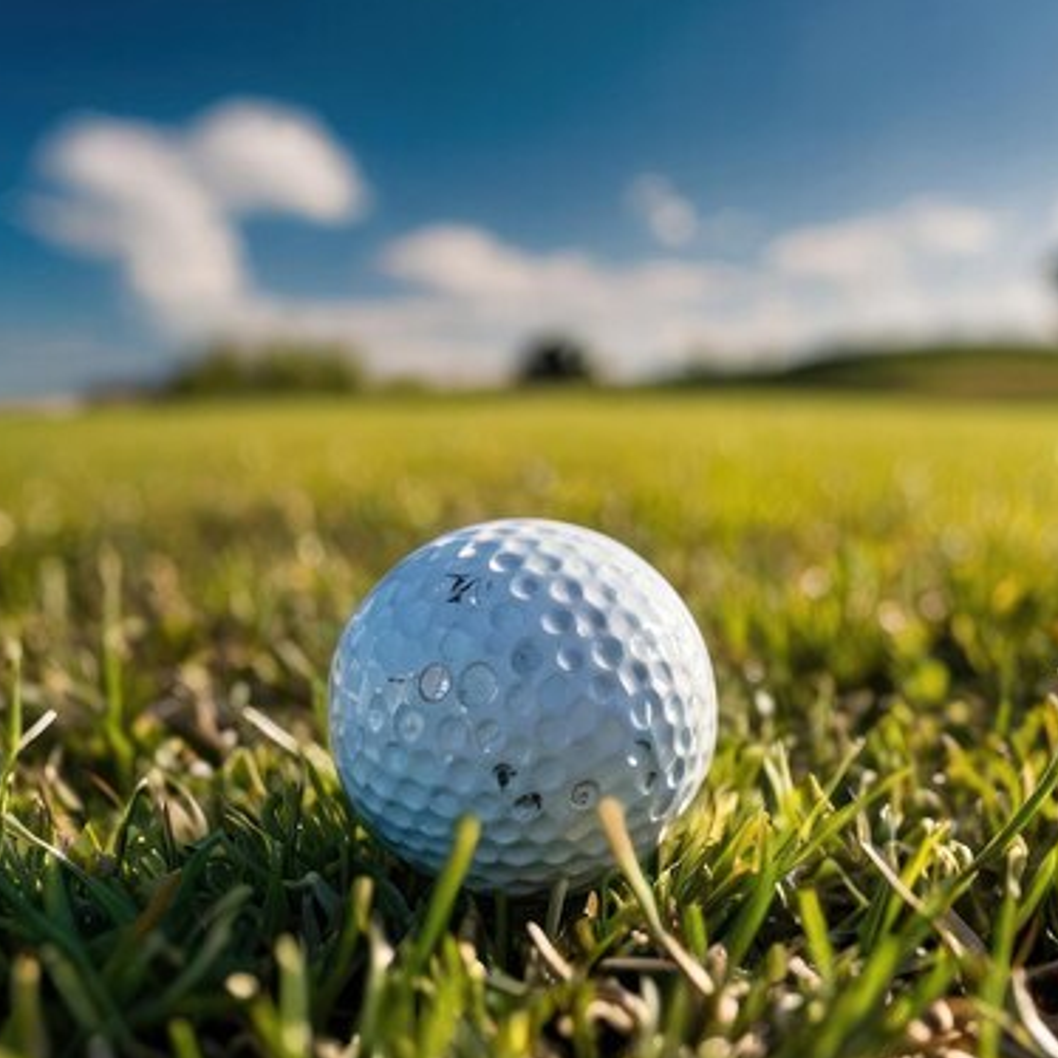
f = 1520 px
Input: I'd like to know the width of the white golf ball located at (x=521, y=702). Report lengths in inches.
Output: It measures about 1.7 inches.
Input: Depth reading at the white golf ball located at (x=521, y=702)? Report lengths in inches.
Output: The white golf ball located at (x=521, y=702) sits about 6.7 inches away.
